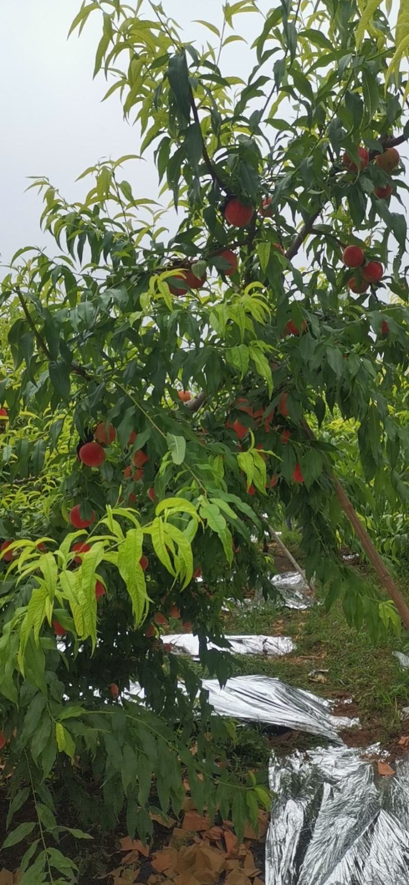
Would the green leaf near [134, 573] make it through a 0.07 m-wide passage? Yes or no?
Yes
As seen in the photo, which lies farther from the camera: the brown woody branch near [42, 341] or the yellow-green leaf near [161, 543]? Answer in a sentence.
I think the brown woody branch.
what length is the green leaf near [134, 573]
Give it in meters. Tell me briefly.
0.15 m.
Estimate the distance from the camera to the tree branch near [204, 148]. Give it in meters. Tell me briefly.
2.12 m.
